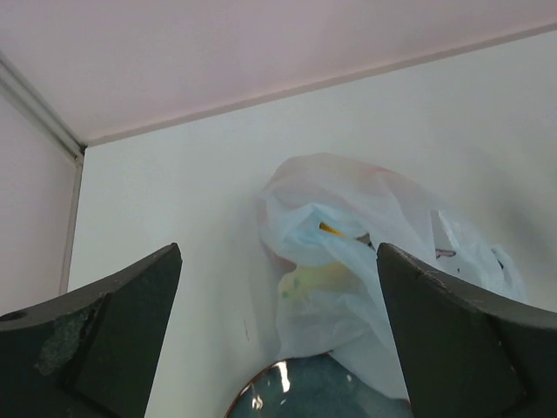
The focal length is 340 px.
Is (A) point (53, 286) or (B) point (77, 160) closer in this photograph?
(A) point (53, 286)

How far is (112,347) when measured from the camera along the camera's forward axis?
90mm

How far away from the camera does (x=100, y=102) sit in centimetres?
58.9

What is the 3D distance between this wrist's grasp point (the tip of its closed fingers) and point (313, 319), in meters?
0.186

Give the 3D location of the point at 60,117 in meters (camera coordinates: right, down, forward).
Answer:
(-0.388, -0.157, 0.597)

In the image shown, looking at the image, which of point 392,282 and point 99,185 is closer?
point 392,282

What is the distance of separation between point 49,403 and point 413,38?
27.61 inches

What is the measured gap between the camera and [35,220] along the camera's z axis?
50.3 centimetres

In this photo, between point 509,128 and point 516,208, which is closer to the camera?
point 516,208

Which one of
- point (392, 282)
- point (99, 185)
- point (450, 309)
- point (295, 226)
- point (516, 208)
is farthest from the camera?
point (99, 185)

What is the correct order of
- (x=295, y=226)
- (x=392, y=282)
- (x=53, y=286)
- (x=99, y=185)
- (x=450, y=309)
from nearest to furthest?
(x=450, y=309)
(x=392, y=282)
(x=295, y=226)
(x=53, y=286)
(x=99, y=185)

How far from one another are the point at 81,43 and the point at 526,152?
67.6cm

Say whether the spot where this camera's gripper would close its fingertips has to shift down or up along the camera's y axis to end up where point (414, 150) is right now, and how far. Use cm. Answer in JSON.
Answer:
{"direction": "up", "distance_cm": 10.5}

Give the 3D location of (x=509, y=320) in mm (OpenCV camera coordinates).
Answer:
(46, 23, 67)

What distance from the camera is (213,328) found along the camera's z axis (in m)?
0.420

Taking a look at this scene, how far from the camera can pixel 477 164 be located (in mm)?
488

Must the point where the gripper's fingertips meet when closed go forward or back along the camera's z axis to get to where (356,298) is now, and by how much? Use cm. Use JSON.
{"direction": "forward", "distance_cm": 11.8}

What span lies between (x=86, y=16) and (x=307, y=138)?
36.2 centimetres

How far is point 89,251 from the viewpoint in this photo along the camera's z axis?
51.2 centimetres

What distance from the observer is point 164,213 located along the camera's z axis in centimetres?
52.5

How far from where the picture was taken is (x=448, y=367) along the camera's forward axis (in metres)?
0.087

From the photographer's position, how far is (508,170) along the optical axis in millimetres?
476

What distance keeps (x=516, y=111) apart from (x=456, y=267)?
423 millimetres

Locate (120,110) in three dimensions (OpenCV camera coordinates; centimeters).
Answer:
(-28.7, -17.5, 61.0)

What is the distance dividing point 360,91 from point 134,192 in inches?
16.81

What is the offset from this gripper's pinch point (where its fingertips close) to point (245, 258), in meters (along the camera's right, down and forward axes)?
(-0.045, 0.051, 0.315)

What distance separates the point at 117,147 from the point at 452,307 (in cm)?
65.0
